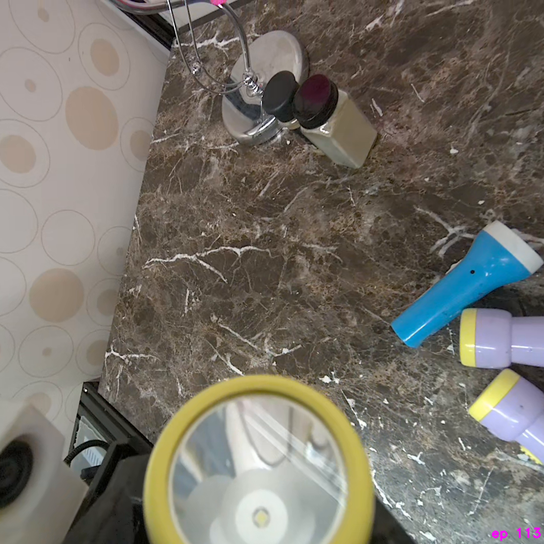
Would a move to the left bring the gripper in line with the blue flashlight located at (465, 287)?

no

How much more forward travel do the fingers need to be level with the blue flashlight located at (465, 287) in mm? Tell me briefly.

Around 199 mm forward.

